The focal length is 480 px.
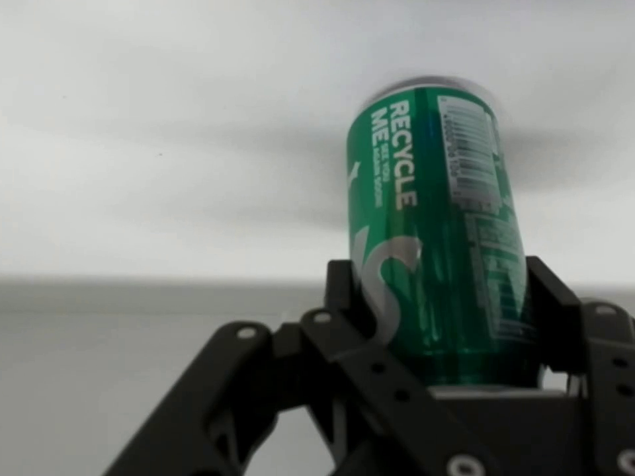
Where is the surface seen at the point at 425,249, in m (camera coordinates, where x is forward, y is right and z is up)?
(0.136, 0.031, -0.003)

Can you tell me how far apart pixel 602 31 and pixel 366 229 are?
0.325 feet

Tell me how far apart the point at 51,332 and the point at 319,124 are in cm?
34.1

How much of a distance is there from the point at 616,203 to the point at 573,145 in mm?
64

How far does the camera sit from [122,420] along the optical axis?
39.7 centimetres

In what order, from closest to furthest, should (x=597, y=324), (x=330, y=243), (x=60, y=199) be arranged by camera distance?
1. (x=597, y=324)
2. (x=60, y=199)
3. (x=330, y=243)

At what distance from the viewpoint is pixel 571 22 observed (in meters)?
0.15

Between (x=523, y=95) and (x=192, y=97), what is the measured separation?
0.12 metres

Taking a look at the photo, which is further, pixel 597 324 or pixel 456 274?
pixel 456 274

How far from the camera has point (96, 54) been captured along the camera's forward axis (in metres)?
0.17

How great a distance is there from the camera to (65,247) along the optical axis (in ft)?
0.99

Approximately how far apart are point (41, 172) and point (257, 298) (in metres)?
0.18

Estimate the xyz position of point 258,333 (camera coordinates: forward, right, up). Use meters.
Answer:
(0.116, -0.014, -0.023)

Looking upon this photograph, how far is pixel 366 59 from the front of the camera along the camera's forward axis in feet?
0.53

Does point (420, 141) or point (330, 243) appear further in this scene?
point (330, 243)

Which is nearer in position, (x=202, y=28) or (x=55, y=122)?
(x=202, y=28)

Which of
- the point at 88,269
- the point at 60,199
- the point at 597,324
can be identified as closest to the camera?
the point at 597,324

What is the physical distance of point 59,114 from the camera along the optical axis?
0.631 feet

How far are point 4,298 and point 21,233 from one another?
5.33 inches

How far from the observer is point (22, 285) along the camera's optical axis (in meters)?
0.36

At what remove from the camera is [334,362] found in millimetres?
99

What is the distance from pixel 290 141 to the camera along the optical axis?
20.3 centimetres

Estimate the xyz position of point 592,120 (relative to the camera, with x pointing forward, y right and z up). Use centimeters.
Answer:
(18.5, 10.9, 4.7)
